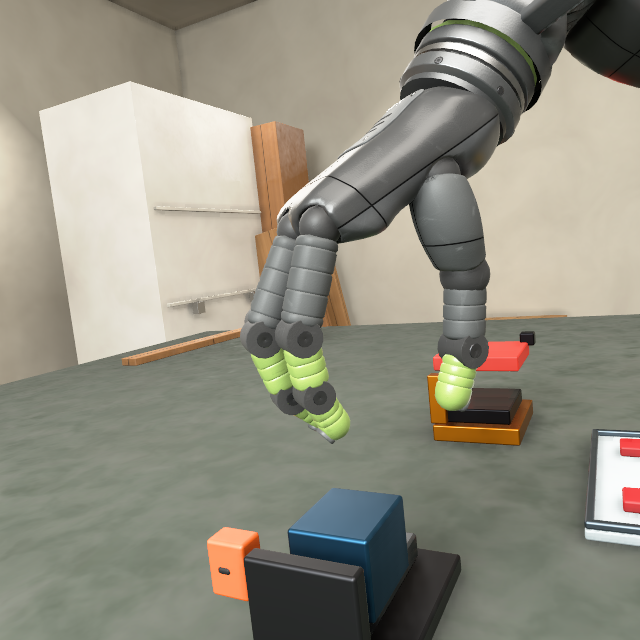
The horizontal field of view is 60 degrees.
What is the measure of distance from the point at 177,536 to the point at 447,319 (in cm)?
31.4

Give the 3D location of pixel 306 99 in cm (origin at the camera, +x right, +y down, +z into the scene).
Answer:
(-8.2, -134.4, 339.8)

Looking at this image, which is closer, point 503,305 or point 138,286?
point 138,286

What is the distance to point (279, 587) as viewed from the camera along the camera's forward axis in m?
0.261

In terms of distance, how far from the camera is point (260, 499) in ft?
1.654

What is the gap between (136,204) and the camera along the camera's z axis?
7.435 ft

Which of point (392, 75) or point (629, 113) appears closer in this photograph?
point (629, 113)

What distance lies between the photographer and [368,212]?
21.9cm

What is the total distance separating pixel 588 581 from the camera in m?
0.338

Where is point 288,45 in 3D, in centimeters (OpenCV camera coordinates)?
(-19.2, -167.4, 340.0)

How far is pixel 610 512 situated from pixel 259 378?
2.330 feet

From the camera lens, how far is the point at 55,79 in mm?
2923

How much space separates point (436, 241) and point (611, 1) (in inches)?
5.76

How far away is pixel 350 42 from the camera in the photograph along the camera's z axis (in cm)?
322.1

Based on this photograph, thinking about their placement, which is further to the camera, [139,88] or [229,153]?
[229,153]

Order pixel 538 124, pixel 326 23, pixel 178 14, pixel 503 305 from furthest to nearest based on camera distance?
pixel 178 14
pixel 326 23
pixel 503 305
pixel 538 124

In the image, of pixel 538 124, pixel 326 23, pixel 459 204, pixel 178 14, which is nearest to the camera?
pixel 459 204

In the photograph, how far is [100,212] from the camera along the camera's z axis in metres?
2.364

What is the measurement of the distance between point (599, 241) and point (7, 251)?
2.889m

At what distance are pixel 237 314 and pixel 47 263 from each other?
101.7 cm

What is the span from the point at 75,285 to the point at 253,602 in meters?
2.489

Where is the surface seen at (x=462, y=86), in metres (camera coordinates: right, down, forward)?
(0.062, -0.101, 0.241)

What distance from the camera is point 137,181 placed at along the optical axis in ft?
7.368
